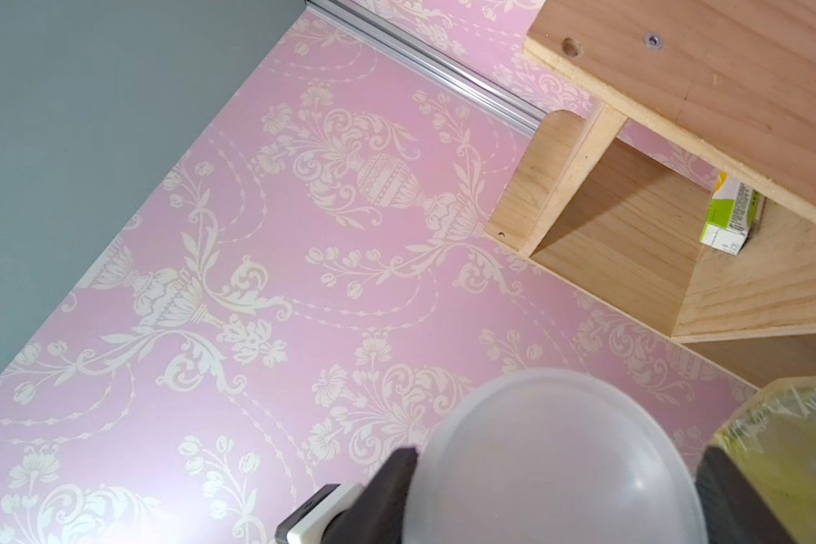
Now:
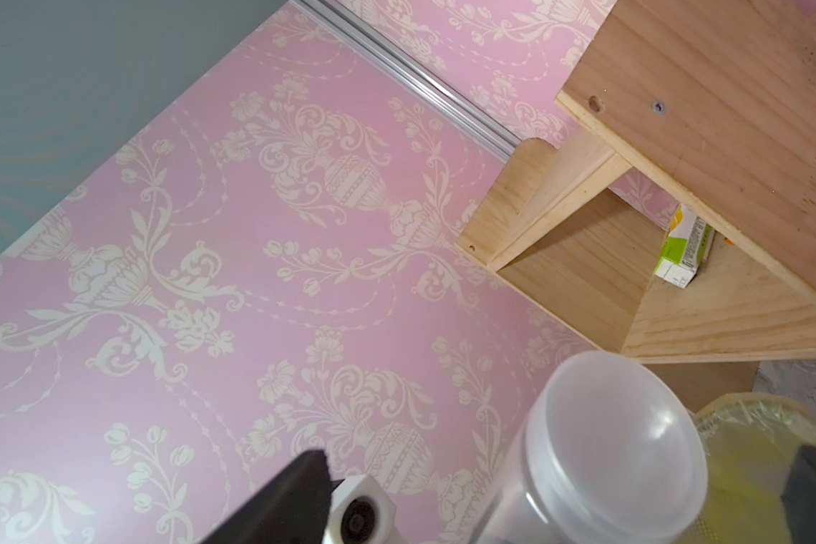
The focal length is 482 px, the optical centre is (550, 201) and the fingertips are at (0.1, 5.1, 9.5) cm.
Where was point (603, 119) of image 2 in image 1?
[582, 65]
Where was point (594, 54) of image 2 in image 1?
out of view
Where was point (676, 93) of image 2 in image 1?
[675, 21]
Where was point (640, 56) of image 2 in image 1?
out of view
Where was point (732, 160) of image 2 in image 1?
[755, 94]
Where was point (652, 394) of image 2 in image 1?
[610, 418]
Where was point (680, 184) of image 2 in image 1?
[687, 130]
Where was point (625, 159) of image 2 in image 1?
[617, 111]
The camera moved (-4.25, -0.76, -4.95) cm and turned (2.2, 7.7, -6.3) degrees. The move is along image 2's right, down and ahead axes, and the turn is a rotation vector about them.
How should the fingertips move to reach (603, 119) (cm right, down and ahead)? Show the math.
Same point in image 1: (582, 65)
Lens distortion: small
Without the rotation = (582, 65) rotated by (-2.2, -7.7, 6.3) degrees = (531, 86)
Disparity in x = 531 - 603 = -72 px
Pixels from centre = 531 - 550 = -19 px
Depth = (focal length · move right - pixels from centre · move ahead) / disparity = (482 · (-4.25) - (-19) · (-4.95)) / (-72) = (-2048.5 - 94.05) / (-72) = -2142.55 / (-72) = 29.8 cm
Right of the camera ≈ 3.2 cm
Down from the camera ≈ -4.7 cm
From the fingertips = (right, down, depth) - fingertips = (3.2, -4.7, 29.8) - (0.1, 5.1, 9.5) = (3.1, -9.8, 20.3) cm
If I closed now, would that point be between the fingertips? no
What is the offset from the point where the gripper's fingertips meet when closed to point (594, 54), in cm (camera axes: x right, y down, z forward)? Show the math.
Same point in image 1: out of view, so can't triangulate
Depth by eye ≈ 30.3 cm
Right of the camera ≈ 2.7 cm
Down from the camera ≈ -8.6 cm
From the fingertips = (right, down, depth) - fingertips = (2.7, -8.6, 30.3) - (0.1, 5.1, 9.5) = (2.6, -13.7, 20.8) cm
If I closed now, would that point be between the fingertips? no
